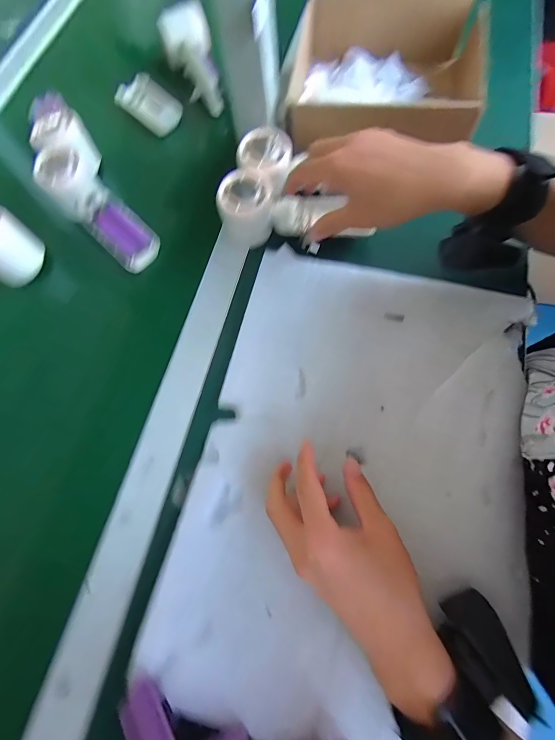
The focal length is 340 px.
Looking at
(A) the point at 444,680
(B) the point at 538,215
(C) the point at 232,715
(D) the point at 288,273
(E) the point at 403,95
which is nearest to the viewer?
(A) the point at 444,680

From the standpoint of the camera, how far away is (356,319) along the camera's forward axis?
34.5 cm

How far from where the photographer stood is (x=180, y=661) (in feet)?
0.822

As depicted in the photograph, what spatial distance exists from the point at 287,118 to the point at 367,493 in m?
0.391

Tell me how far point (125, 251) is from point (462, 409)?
0.387 metres

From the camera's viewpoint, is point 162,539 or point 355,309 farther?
point 355,309

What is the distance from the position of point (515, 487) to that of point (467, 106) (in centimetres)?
36.3

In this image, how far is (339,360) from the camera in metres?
0.337

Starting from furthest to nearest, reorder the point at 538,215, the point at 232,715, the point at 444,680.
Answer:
the point at 538,215 → the point at 232,715 → the point at 444,680

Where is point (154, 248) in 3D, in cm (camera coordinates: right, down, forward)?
(-14.3, -14.1, 40.0)

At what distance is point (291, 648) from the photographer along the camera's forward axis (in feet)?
0.847

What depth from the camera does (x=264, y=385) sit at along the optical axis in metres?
0.332

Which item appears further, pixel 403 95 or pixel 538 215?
pixel 403 95

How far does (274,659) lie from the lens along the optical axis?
0.836ft

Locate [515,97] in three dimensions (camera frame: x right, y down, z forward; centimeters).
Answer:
(58.7, -67.3, 84.9)

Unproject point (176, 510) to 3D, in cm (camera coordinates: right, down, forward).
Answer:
(-9.0, 12.5, 30.8)

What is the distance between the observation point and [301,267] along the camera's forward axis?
36.7 cm

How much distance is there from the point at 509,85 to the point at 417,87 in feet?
2.112

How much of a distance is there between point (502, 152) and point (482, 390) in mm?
190

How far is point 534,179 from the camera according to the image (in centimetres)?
25.4

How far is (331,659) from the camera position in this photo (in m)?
0.257

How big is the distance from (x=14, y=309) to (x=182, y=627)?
567 mm

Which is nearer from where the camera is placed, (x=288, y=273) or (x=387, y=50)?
(x=288, y=273)
